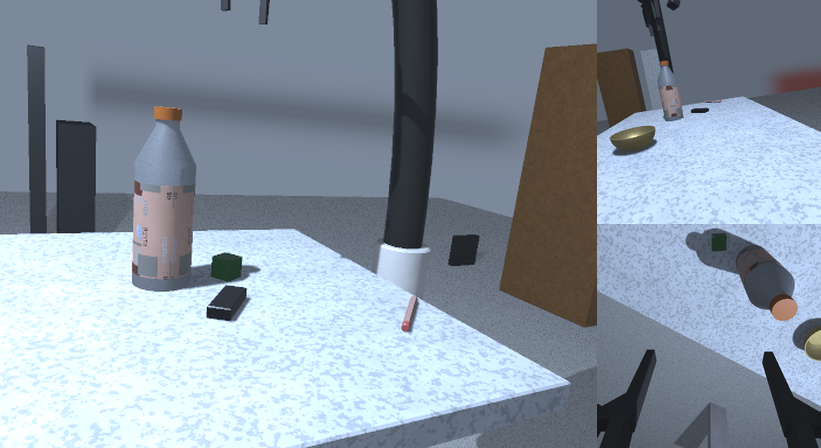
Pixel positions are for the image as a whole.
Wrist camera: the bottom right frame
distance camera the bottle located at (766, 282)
about 26.4cm
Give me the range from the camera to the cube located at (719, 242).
about 35.6cm
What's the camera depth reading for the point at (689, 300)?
about 45.7cm
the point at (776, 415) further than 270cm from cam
no
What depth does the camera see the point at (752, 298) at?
about 28.9cm
